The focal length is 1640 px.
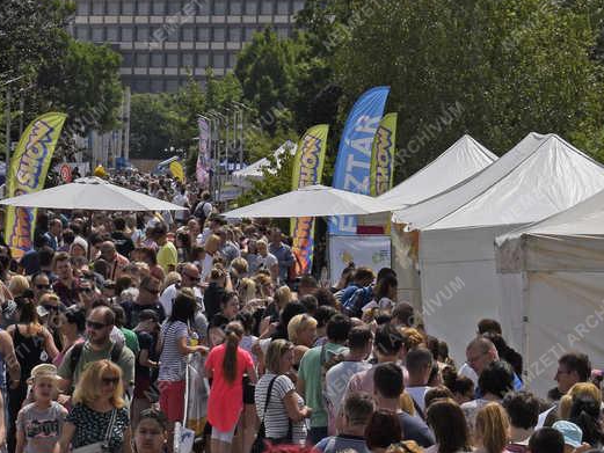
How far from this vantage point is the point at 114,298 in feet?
57.0

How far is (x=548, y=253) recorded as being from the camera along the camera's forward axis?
1469 cm

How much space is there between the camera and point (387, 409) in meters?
9.05

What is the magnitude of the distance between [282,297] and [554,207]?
3.94 metres

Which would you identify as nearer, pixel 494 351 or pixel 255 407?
pixel 494 351

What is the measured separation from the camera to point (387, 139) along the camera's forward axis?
3016 cm

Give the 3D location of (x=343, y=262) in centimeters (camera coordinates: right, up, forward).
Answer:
(66, -57, 2615)

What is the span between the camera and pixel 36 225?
2956 centimetres

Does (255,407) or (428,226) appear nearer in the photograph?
(255,407)

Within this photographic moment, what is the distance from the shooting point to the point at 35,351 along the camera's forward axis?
14.2 metres

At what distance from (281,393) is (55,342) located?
144 inches

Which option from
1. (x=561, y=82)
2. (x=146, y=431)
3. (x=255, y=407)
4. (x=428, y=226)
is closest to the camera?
(x=146, y=431)

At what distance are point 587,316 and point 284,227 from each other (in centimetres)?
3060

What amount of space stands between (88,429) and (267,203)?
14.8m

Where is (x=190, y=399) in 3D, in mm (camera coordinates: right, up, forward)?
(-1039, -1616, 15300)

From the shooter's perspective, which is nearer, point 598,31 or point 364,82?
point 364,82

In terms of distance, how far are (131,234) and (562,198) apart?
13.1 m

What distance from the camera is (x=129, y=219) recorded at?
40.7m

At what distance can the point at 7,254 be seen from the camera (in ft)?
71.7

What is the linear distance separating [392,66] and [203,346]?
97.3ft

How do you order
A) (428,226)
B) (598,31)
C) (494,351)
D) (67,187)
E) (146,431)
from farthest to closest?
(598,31)
(67,187)
(428,226)
(494,351)
(146,431)

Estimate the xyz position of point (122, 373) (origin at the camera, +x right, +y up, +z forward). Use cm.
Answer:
(-119, -98, 1087)

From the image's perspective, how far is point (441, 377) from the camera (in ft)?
37.4
